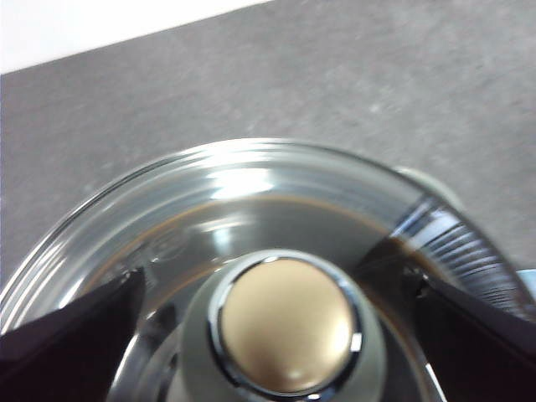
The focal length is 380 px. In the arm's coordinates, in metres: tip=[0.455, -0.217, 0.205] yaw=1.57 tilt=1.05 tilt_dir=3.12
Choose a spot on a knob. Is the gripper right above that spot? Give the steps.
Knob: pixel (290, 323)
Where the gripper would land: (274, 278)
Offset right in the image ≈ 0.005 m
Offset up in the image ≈ -0.020 m
Image right, in the arm's axes = (cos(yaw), sin(yaw)) = (cos(1.57), sin(1.57)) = (0.001, 1.000)
Image up, in the arm's axes = (-sin(yaw), cos(yaw)) = (-1.000, 0.001)
Move = offset right × image right + offset up × image up = 0.005 × (0.001, 1.000) + (-0.020) × (-1.000, 0.001) = (0.020, 0.005) m
Target = tip + move = (0.455, -0.217) + (0.020, 0.005) = (0.475, -0.212) m
Distance to move = √(0.020² + 0.005²) = 0.021 m
Lined up (within 0.02 m)? 0.021 ≥ 0.02, so no
